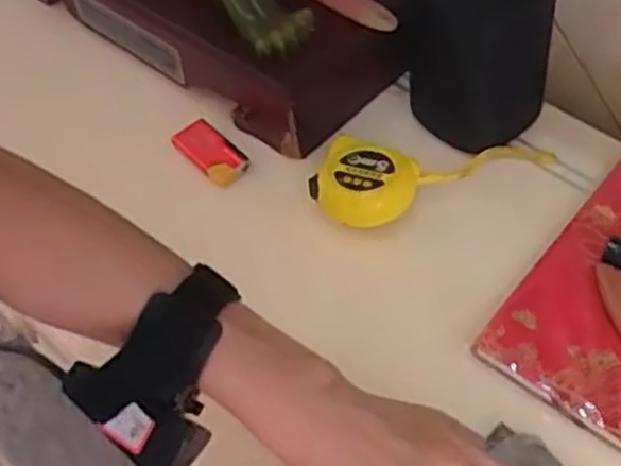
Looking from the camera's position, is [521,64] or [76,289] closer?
[76,289]

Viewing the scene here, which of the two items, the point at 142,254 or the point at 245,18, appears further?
the point at 245,18

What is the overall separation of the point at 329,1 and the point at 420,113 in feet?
0.390

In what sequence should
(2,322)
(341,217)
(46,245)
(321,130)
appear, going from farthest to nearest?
(2,322) → (321,130) → (341,217) → (46,245)

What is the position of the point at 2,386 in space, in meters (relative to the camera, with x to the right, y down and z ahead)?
(-0.391, 0.195, 1.128)

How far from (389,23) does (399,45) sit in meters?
0.020

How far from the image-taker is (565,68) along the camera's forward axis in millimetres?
698

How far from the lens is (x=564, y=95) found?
2.380ft

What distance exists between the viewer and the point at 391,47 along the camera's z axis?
63.8cm

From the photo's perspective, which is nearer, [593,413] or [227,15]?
[593,413]

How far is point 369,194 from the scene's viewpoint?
572 millimetres

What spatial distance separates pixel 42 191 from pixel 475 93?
0.349 meters

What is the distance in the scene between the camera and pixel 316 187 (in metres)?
0.593

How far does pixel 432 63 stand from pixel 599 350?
0.264m

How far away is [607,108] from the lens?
71.3 cm

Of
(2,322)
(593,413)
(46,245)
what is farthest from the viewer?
(2,322)

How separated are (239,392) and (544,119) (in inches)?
14.76

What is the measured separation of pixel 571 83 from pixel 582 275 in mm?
248

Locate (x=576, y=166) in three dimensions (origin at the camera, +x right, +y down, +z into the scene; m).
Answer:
(0.204, -0.051, 0.601)

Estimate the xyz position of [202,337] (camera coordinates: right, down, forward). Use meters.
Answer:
(-0.048, 0.047, 0.386)

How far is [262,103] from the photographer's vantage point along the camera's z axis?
2.081ft

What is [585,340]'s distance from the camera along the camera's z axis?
505mm

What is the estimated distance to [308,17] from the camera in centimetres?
61.5
